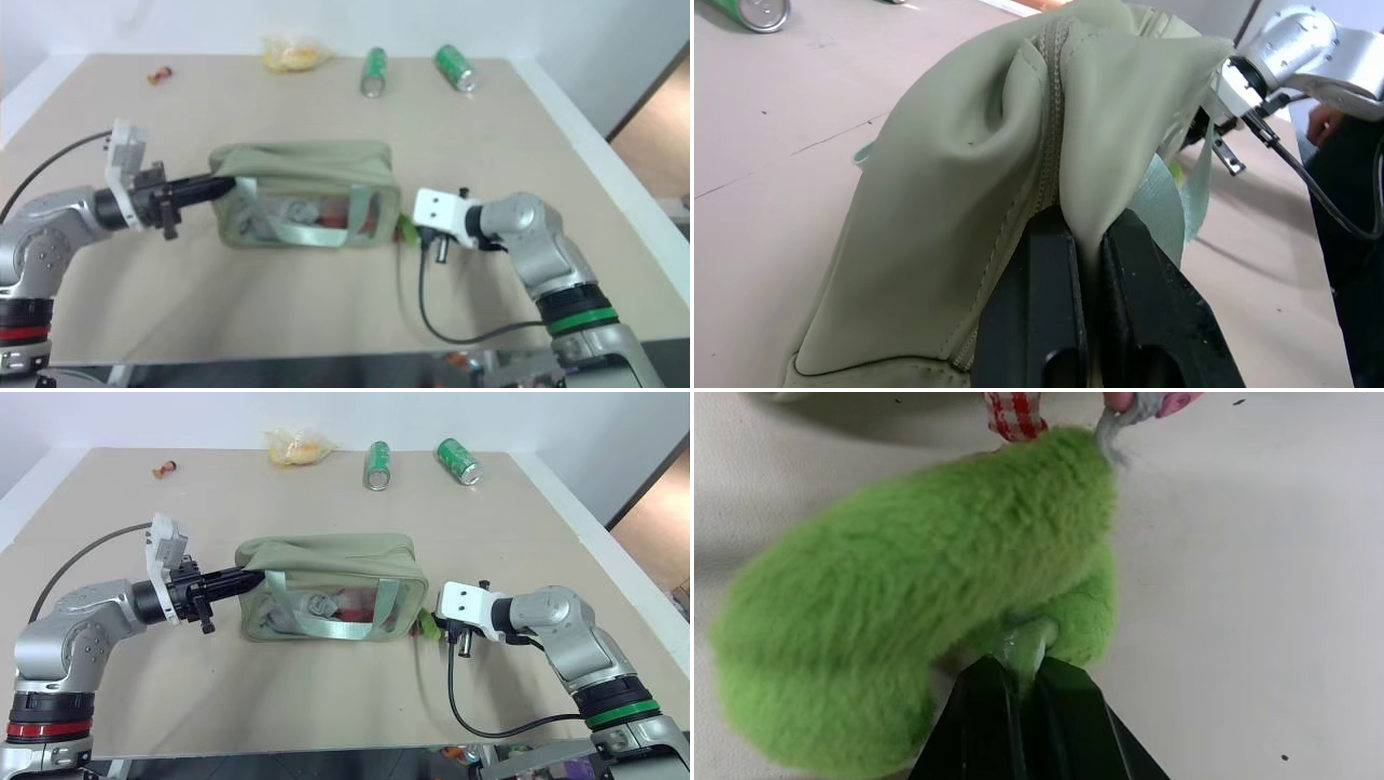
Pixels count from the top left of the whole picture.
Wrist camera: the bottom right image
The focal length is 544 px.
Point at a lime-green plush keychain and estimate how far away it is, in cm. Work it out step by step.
Location: (901, 638)
Edge pixels: (728, 715), (1116, 497)
Size in the image = √((1116 - 728)² + (715 - 497)²) = 445 px
Real size ≈ 6.2 cm
Distance from the camera = focal length × real size / size in the image = 544 × 6.2 / 445 = 7.6 cm
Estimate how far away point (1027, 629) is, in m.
0.08
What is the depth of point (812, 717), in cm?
7.2
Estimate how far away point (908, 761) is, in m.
0.08
